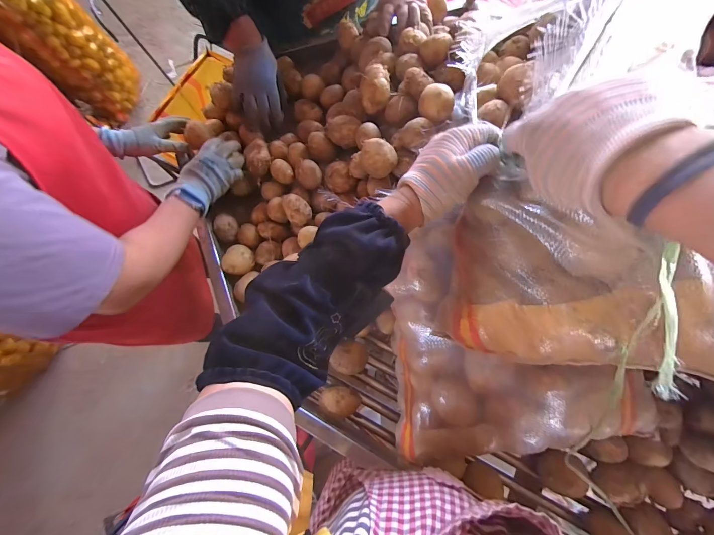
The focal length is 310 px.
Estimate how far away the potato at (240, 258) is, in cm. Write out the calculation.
Endpoints: (221, 259), (255, 259)
Real size ≈ 6.7 cm
Size in the image = 255 - 221 = 34 px
Distance from the camera = focal length * real size / size in the image = 310 * 6.7 / 34 = 61.1 cm
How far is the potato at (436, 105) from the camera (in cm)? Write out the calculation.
Endpoints: (436, 83), (436, 123)
Real size ≈ 6.8 cm
Size in the image = 123 - 83 = 40 px
Distance from the camera = focal length * real size / size in the image = 310 * 6.8 / 40 = 52.7 cm
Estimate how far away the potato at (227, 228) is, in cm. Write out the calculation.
Endpoints: (225, 213), (225, 243)
Real size ≈ 6.3 cm
Size in the image = 243 - 213 = 30 px
Distance from the camera = focal length * real size / size in the image = 310 * 6.3 / 30 = 65.1 cm
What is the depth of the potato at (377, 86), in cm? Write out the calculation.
Endpoints: (371, 64), (377, 113)
Real size ≈ 9.3 cm
Size in the image = sqrt((377 - 371)^2 + (113 - 64)^2) = 49 px
Distance from the camera = focal length * real size / size in the image = 310 * 9.3 / 49 = 58.8 cm
